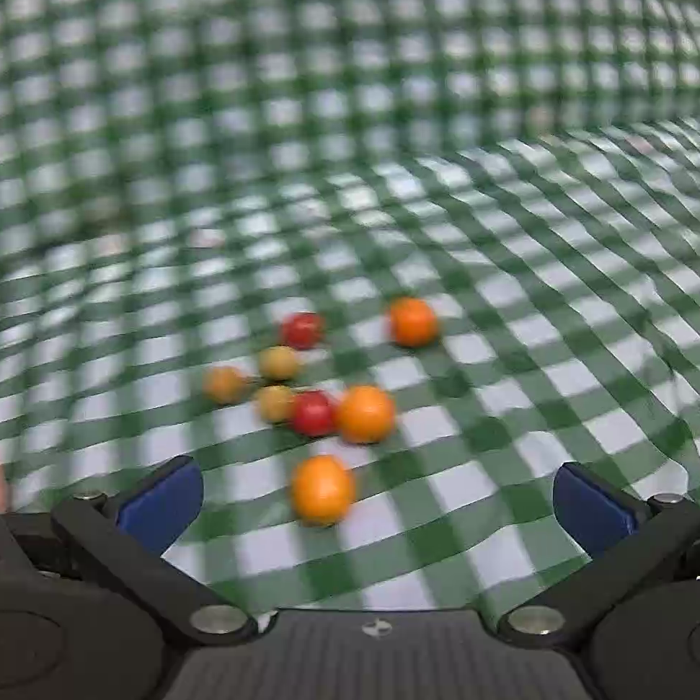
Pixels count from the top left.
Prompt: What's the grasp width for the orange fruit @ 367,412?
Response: ~1.5 in.

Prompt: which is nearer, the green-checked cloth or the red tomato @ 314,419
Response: The red tomato.

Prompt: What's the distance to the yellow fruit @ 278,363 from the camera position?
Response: ~16.0 in.

